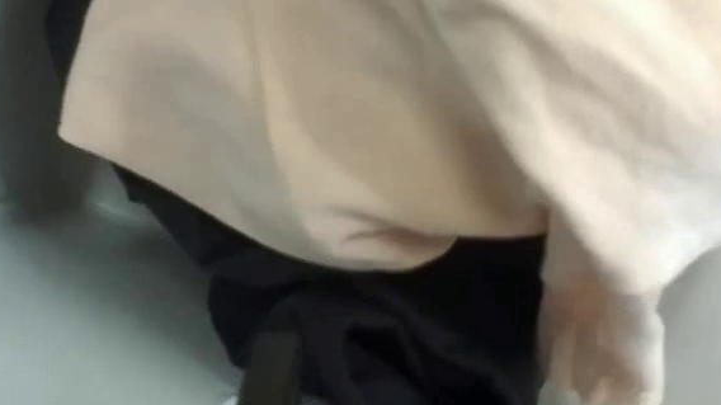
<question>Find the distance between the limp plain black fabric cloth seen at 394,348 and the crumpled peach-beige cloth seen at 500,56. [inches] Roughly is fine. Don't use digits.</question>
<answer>four inches</answer>
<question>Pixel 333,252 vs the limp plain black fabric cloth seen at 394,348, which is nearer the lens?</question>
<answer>pixel 333,252</answer>
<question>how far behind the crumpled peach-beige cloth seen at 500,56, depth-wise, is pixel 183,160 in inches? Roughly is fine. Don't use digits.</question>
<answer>two inches</answer>
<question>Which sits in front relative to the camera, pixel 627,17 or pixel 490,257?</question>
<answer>pixel 627,17</answer>
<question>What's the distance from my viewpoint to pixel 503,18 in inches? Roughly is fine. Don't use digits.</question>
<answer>six inches</answer>
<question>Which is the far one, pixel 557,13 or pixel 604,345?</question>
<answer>pixel 604,345</answer>
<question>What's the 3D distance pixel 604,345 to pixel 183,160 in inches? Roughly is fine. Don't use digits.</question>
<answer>four inches</answer>
